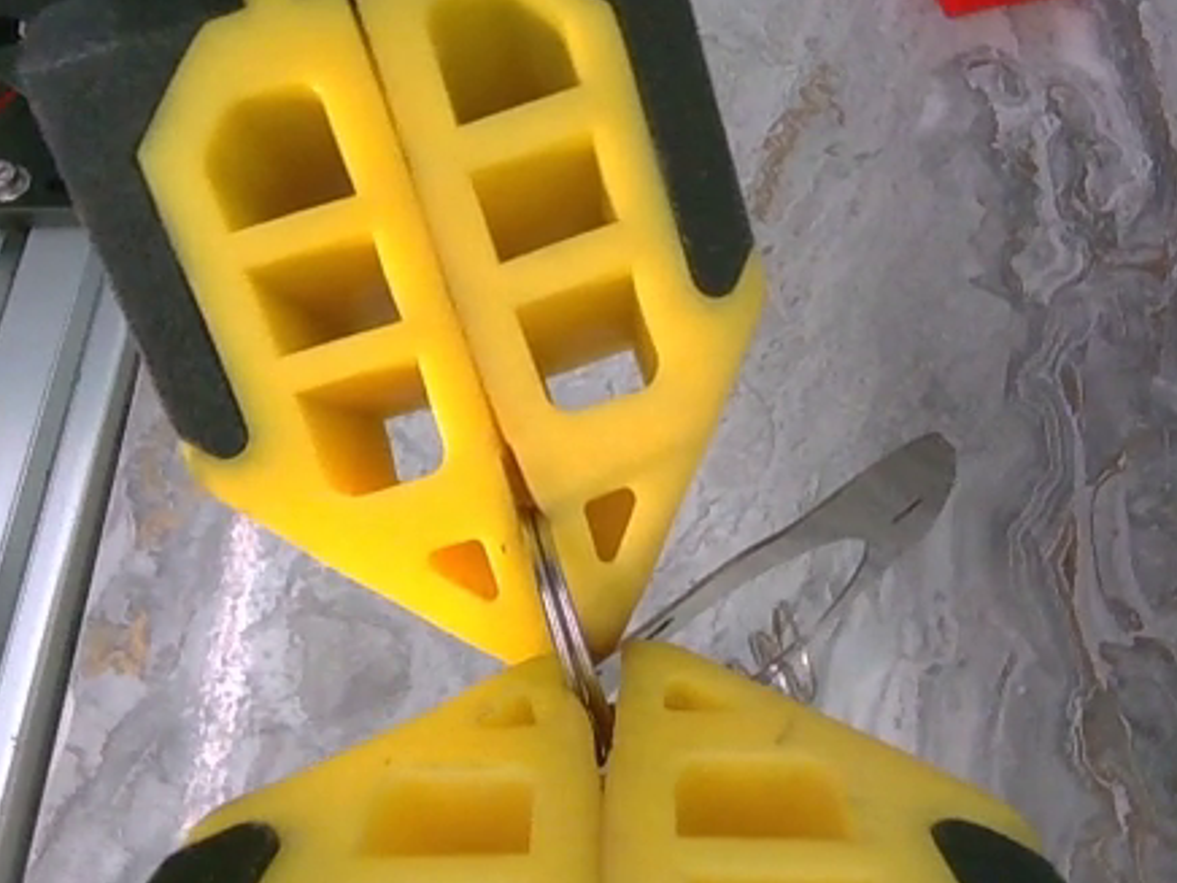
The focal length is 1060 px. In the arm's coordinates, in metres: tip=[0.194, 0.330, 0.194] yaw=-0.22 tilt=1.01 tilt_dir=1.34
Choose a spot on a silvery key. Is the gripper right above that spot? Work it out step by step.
Silvery key: pixel (568, 622)
Spot straight below the gripper: (594, 877)
Offset right in the image ≈ -0.003 m
Offset up in the image ≈ 0.005 m
Image right, in the arm's axes = (cos(yaw), sin(yaw)) = (cos(-0.22), sin(-0.22)) = (0.976, -0.218)
Image up, in the arm's axes = (-sin(yaw), cos(yaw)) = (0.218, 0.976)
Move = offset right * image right + offset up * image up = -0.003 * (0.976, -0.218) + 0.005 * (0.218, 0.976) = (-0.002, 0.006) m
Target = tip + move = (0.194, 0.330) + (-0.002, 0.006) = (0.192, 0.336) m
Length of the move = sqrt((-0.002)^2 + 0.006^2) = 0.006 m
Lined up (within 0.02 m)? 0.006 < 0.02, so yes
